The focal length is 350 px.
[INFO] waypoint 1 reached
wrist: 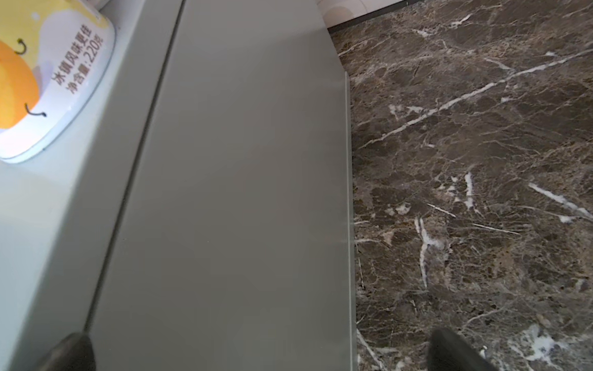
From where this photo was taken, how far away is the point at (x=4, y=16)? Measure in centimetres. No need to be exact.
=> 10 centimeters.
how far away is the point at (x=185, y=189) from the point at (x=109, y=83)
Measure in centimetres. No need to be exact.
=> 5 centimeters.
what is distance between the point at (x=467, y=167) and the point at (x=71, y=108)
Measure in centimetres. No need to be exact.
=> 40 centimeters.
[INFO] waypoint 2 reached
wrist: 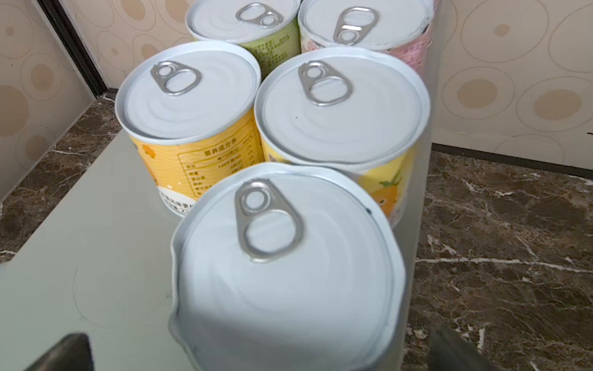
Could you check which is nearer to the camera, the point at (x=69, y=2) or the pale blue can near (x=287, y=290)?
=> The pale blue can near (x=287, y=290).
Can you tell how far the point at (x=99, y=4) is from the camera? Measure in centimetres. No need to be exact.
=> 69 centimeters.
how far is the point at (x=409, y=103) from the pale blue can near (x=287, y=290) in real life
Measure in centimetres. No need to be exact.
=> 9 centimeters.
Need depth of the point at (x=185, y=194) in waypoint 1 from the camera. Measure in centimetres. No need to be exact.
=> 16 centimeters.
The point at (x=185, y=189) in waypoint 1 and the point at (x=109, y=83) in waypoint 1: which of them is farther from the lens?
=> The point at (x=185, y=189) in waypoint 1.
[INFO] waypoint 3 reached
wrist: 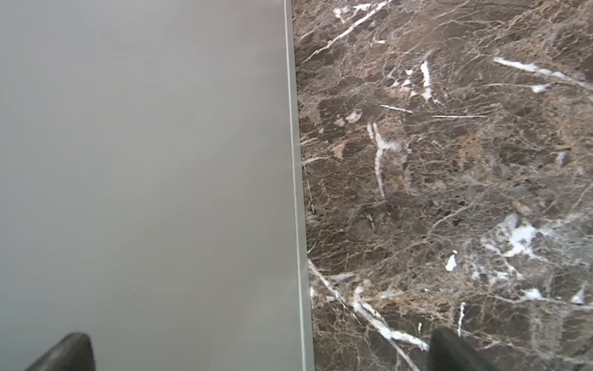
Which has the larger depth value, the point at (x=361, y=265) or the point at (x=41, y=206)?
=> The point at (x=361, y=265).
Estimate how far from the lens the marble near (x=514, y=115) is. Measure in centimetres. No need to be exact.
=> 29 centimeters.
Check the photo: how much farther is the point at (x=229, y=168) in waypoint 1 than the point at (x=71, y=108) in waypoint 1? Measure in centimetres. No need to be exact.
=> 7 centimeters.
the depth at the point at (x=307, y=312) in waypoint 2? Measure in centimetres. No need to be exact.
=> 10 centimeters.
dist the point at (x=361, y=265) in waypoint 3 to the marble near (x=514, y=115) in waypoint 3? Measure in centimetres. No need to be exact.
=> 16 centimeters.
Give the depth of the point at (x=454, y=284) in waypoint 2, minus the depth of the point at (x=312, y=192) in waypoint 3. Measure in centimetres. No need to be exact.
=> 19 centimeters.
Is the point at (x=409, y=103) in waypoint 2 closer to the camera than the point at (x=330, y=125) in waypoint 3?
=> Yes.
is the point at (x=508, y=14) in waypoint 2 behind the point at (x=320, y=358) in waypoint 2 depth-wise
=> Yes.
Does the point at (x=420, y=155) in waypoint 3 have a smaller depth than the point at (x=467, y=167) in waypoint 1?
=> Yes.
